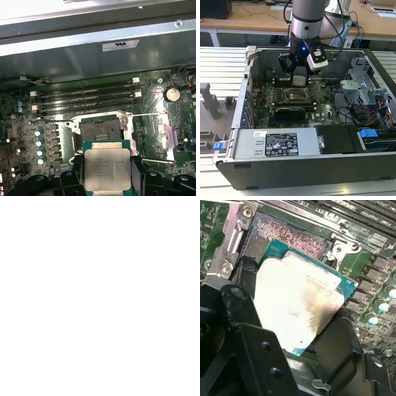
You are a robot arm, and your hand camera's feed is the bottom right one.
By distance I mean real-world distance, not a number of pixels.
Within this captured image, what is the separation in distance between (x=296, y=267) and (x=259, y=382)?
2.88 inches

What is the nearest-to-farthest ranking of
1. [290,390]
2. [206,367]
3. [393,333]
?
[290,390]
[206,367]
[393,333]

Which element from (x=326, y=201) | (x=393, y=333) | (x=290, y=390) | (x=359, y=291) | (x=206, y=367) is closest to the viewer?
(x=290, y=390)

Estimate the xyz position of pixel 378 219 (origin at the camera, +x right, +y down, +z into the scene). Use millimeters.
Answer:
(55, -54, 221)

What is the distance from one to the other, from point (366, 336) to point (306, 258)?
0.159 meters

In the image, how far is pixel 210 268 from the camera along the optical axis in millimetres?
229

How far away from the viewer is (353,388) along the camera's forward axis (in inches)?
4.33

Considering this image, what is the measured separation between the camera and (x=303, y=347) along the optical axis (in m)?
0.158

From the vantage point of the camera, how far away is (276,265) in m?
0.133

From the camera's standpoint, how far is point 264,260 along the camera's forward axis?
0.433 ft

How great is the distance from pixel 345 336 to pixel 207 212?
0.136 meters

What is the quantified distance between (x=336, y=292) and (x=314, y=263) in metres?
0.017

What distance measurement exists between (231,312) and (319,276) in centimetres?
5.4

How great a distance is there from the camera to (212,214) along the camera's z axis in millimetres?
212

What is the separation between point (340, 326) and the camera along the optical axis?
142mm

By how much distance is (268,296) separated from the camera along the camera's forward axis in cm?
14.0

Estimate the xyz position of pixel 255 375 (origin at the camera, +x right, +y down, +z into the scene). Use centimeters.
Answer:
(-1.0, 1.9, 7.3)

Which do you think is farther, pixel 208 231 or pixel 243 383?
pixel 208 231

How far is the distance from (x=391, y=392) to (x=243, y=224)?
15.4 cm

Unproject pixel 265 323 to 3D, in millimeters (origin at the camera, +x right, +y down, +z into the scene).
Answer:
(-16, 12, 148)

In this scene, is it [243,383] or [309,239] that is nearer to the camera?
[243,383]

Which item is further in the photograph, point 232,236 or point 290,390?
point 232,236

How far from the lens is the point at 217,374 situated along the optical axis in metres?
0.090
